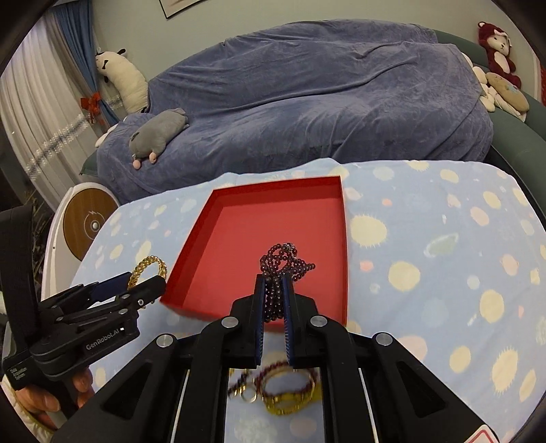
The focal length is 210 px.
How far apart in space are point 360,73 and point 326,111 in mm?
448

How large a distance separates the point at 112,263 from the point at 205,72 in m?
1.263

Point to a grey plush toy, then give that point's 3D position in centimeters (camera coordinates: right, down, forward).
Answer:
(158, 133), at (-63.2, -52.5, 94.5)

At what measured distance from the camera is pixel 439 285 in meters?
0.210

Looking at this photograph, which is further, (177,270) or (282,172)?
(282,172)

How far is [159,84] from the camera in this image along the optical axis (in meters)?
1.159

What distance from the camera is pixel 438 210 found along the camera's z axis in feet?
0.932

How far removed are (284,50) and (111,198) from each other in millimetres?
1368

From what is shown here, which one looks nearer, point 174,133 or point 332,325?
point 332,325

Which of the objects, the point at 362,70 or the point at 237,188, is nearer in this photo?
the point at 237,188

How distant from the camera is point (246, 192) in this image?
1.287ft

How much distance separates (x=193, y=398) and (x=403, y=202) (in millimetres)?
384

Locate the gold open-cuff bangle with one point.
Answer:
[148,268]

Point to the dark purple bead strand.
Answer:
(283, 260)

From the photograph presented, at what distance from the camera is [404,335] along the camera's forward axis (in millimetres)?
190

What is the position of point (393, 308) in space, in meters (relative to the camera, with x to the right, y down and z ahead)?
(0.146, 0.097, 0.216)

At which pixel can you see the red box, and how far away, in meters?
(273,224), 0.363 meters

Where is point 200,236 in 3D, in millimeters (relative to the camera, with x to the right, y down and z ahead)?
(-129, 12, 354)

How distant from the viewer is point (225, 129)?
3.058ft

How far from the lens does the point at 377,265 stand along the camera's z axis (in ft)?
0.858

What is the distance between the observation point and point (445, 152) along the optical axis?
67.0cm
